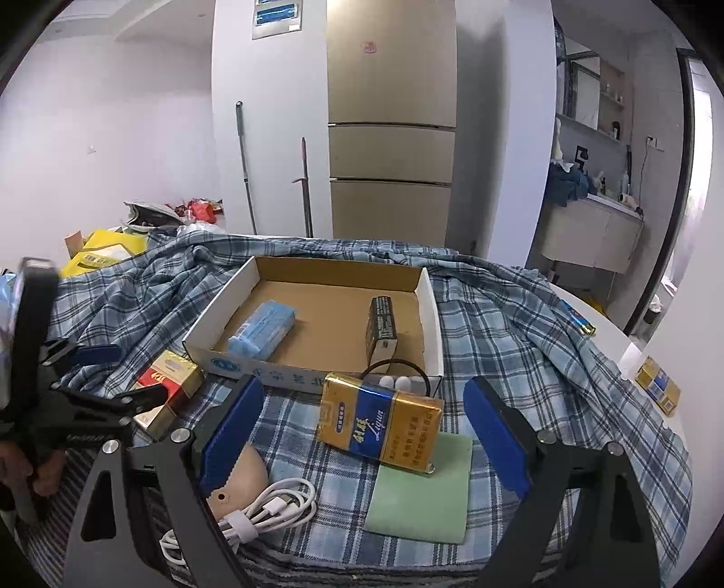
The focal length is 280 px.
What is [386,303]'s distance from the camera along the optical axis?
0.275m

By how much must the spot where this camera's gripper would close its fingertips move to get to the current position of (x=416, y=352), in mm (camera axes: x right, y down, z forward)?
(58, 17, 159)

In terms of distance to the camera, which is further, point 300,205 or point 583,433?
point 300,205

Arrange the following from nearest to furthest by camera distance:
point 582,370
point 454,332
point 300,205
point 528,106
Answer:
point 582,370 → point 454,332 → point 528,106 → point 300,205

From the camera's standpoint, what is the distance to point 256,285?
38.4cm

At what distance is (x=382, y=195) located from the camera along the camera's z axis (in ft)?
3.733

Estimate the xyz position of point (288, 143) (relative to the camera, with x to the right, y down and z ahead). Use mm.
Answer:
(-452, -979, 1477)

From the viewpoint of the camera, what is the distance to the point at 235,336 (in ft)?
0.854

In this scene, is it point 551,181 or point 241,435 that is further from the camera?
point 551,181

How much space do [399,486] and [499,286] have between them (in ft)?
0.996

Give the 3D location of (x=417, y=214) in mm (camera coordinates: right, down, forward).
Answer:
(248, -388, 1169)

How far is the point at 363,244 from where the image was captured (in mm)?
505

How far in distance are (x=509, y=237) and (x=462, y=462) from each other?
1.314 metres

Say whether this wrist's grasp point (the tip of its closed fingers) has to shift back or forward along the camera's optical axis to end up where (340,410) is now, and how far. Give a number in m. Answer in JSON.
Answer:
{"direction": "forward", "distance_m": 0.062}

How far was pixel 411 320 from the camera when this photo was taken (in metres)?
0.331

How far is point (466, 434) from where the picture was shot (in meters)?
0.207

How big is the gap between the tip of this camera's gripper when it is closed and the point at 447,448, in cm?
12.5

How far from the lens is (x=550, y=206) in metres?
1.121

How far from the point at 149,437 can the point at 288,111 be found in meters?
1.755

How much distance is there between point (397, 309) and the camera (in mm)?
349

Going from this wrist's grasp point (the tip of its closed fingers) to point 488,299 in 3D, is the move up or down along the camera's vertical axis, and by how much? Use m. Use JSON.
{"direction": "up", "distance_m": 0.040}

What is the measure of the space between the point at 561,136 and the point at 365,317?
1.744 metres

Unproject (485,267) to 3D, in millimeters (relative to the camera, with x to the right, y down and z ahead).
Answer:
(183, -51, 378)

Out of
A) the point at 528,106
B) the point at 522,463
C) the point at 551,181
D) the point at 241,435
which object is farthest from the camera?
the point at 551,181

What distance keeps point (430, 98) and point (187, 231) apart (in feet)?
3.270

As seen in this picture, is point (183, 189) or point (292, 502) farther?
point (183, 189)

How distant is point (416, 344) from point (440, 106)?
3.420 ft
